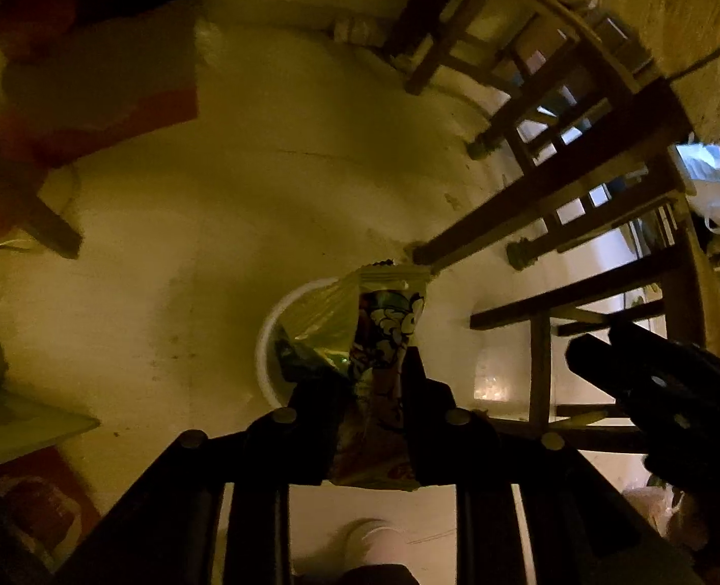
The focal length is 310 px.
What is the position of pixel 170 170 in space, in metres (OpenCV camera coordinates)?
(-0.318, -0.198, 0.423)

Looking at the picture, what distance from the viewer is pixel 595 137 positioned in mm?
200

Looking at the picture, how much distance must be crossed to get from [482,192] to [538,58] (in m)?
1.282

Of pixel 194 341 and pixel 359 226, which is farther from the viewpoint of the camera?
pixel 359 226

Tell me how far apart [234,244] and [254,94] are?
12.54 inches

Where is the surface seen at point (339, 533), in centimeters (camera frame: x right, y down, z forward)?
(-3.8, 39.1, 39.7)

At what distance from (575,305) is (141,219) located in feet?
2.192

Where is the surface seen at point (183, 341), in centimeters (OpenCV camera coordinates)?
(-25.0, 7.1, 38.8)

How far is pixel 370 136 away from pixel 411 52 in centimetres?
34.3

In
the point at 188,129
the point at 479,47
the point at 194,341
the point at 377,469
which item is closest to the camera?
the point at 377,469

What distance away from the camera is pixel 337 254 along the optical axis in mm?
495

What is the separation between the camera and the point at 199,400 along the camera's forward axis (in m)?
0.380

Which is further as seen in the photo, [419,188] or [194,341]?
[419,188]

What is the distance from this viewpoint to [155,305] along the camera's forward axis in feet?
1.258

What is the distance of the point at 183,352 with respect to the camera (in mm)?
385

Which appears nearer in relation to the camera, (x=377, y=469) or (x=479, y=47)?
(x=377, y=469)

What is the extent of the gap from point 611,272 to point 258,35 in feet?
2.817

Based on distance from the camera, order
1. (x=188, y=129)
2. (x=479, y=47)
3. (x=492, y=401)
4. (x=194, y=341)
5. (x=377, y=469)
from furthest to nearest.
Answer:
(x=479, y=47), (x=492, y=401), (x=188, y=129), (x=194, y=341), (x=377, y=469)

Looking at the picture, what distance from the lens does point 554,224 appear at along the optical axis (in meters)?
0.534

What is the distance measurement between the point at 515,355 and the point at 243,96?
0.756 m

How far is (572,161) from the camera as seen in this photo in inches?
9.26

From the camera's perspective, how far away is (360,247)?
0.512 metres

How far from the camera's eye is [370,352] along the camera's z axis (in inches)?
3.90
